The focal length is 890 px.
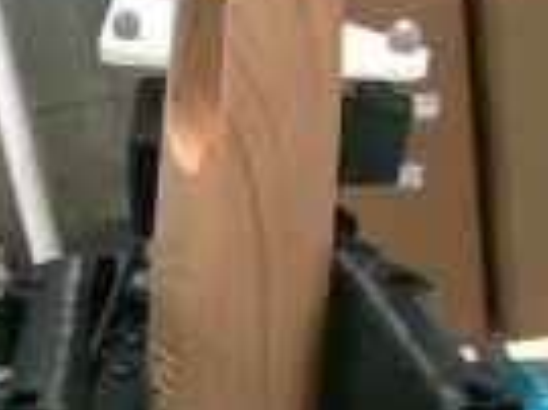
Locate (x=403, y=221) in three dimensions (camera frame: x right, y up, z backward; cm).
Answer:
(24.4, -3.6, -180.0)

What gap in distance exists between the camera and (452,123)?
5.795ft

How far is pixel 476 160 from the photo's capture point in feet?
5.918

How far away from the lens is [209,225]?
8.8 cm

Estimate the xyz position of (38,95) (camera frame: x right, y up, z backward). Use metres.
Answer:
(-0.660, 0.308, -2.439)

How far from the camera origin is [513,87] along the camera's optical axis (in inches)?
66.32

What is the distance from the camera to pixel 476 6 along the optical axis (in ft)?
5.620

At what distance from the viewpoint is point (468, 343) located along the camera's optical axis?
1.863 m

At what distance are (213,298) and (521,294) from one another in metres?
1.749

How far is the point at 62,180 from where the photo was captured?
98.23 inches

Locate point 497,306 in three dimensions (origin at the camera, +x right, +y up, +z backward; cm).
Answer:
(43.0, -20.5, -183.1)

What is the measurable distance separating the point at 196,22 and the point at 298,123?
1.5 cm

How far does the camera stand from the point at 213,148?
0.087 meters

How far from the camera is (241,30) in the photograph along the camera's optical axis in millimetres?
88
